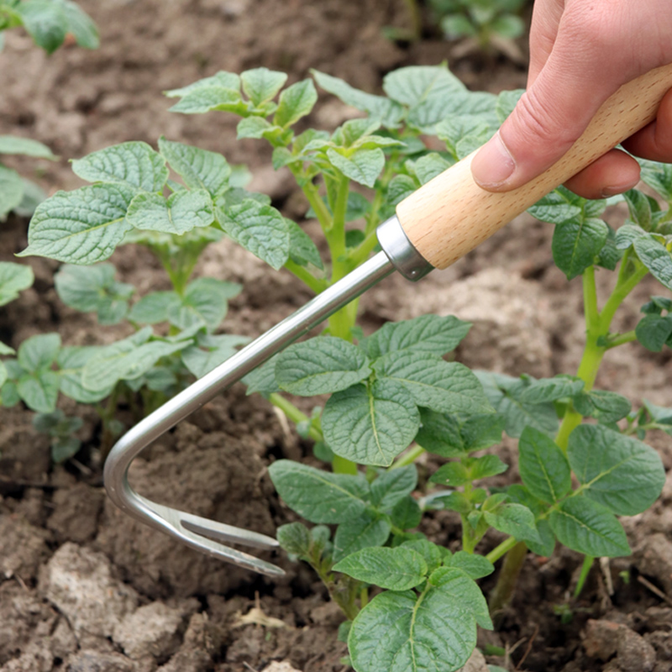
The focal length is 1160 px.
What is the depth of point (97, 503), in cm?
58.5
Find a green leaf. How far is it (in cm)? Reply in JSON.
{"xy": [434, 382], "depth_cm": 47.6}
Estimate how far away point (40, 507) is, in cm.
58.8
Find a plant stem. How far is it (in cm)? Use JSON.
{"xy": [507, 577], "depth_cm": 54.5}
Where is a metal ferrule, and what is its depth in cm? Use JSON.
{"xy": [401, 250], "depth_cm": 45.4}
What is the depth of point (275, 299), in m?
0.712
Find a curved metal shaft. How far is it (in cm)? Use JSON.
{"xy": [227, 378], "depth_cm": 48.0}
